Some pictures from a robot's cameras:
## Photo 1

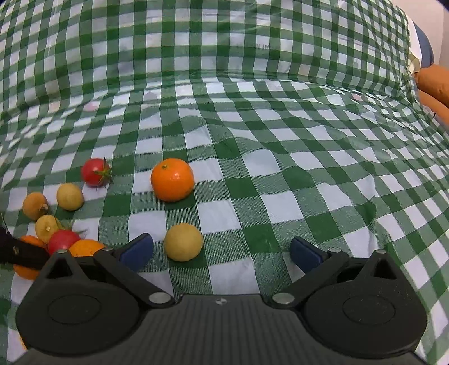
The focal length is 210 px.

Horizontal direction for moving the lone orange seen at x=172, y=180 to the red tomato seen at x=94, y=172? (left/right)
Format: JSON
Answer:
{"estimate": "left"}
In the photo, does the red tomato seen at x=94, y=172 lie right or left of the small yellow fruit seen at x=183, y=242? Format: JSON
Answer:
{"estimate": "left"}
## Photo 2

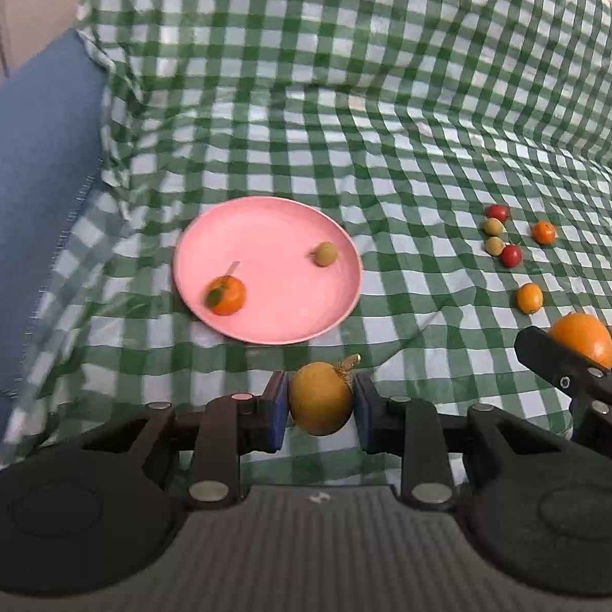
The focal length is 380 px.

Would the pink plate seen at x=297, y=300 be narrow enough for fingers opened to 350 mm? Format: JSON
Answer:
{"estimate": true}
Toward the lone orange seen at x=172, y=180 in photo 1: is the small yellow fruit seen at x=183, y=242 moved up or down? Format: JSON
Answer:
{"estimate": "up"}
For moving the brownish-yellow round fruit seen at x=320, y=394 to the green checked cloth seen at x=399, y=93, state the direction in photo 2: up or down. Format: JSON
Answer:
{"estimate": "up"}
